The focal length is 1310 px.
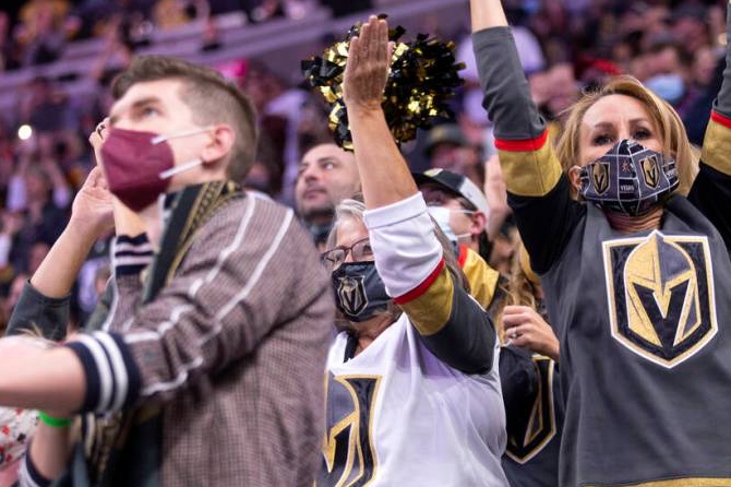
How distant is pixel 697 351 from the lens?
9.43 ft

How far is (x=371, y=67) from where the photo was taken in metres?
2.85

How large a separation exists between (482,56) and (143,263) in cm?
105

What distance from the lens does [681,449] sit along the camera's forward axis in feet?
9.15

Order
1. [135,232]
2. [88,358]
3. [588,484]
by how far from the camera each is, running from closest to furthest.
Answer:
[88,358] → [135,232] → [588,484]

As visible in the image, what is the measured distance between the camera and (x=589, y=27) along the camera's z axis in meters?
9.59

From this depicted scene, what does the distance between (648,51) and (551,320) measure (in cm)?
459

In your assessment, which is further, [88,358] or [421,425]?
[421,425]

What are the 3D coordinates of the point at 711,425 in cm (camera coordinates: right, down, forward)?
(73, 38, 281)

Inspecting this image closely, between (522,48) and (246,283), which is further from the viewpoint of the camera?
(522,48)

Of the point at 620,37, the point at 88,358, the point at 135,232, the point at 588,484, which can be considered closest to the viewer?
the point at 88,358

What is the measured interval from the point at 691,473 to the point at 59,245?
1585 millimetres

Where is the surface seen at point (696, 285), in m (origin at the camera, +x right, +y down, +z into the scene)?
(0.73, 0.09, 2.95)

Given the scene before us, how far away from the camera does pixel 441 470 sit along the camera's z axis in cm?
304

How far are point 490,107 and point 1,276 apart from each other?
690 cm

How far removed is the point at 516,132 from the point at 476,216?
1.37m

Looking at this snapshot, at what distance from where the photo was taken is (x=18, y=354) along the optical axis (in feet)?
6.58

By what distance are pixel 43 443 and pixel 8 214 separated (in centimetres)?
801

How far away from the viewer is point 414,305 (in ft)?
9.50

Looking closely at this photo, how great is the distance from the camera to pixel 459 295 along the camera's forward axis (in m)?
2.98

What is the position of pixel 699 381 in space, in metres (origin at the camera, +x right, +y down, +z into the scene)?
(0.71, 0.29, 2.84)

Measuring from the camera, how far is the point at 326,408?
127 inches

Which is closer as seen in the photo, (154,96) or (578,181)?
(154,96)
